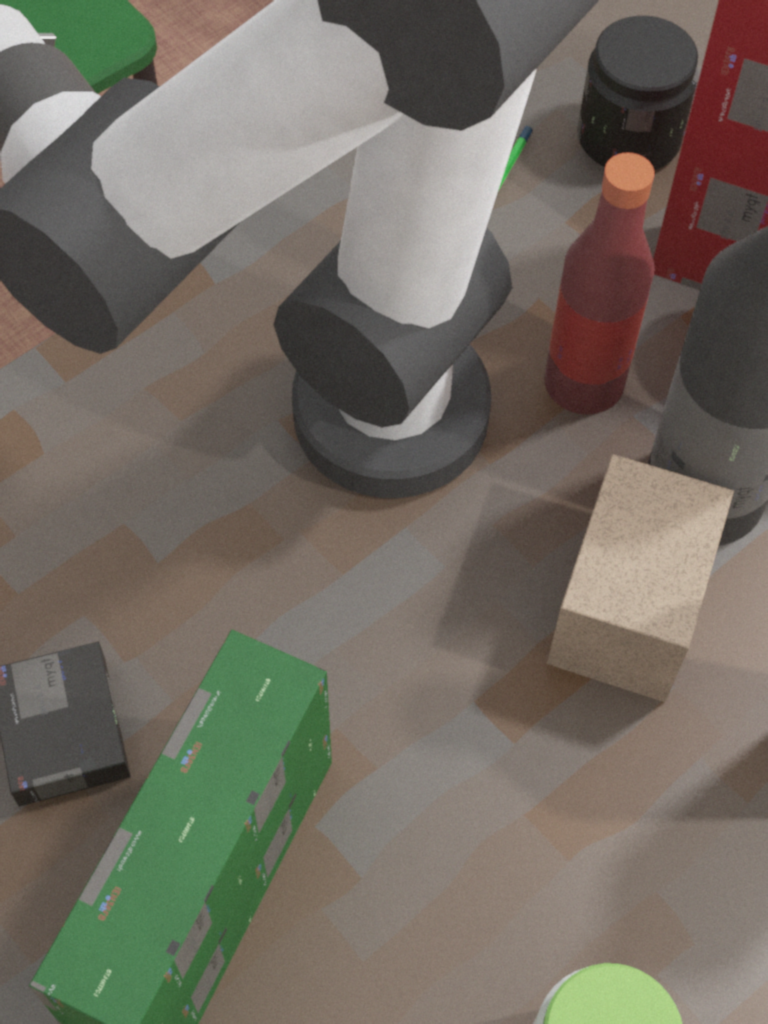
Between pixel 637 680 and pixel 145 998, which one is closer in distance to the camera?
pixel 145 998

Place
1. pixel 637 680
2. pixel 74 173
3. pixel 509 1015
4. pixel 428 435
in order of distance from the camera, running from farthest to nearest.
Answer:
1. pixel 428 435
2. pixel 637 680
3. pixel 509 1015
4. pixel 74 173

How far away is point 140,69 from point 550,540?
99.2 cm

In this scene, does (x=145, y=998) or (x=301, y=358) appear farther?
(x=301, y=358)

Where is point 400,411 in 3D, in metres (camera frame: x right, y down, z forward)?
(0.011, -0.064, 1.017)

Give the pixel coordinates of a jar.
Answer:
[638,91]

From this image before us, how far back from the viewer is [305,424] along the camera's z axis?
1.118 metres

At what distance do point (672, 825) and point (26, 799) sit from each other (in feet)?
1.352

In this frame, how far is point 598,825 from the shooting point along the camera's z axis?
3.330 ft

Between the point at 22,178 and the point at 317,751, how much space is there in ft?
1.241

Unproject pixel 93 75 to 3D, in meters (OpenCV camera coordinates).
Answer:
(-0.332, -0.498, 1.813)

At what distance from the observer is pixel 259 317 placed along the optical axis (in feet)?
3.953

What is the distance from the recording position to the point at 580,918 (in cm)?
98.6

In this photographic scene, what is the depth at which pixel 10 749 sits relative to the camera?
1.006 metres

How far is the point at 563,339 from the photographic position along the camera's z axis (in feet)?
3.625

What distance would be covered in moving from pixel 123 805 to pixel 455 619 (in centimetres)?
25.3

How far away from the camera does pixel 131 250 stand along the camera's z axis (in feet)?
2.878

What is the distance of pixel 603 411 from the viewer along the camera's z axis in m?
1.166
